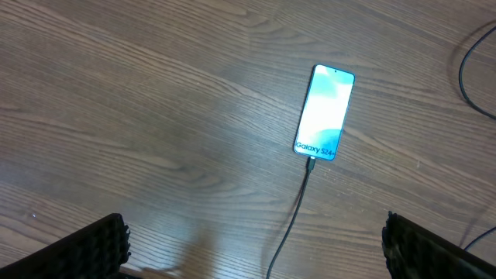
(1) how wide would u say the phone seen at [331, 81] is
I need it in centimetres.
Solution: It's about 7.4 cm across.
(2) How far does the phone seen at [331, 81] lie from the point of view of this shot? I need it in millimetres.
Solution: The camera is 432 mm from the phone seen at [331, 81].
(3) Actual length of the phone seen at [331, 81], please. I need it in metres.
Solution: About 0.154 m.
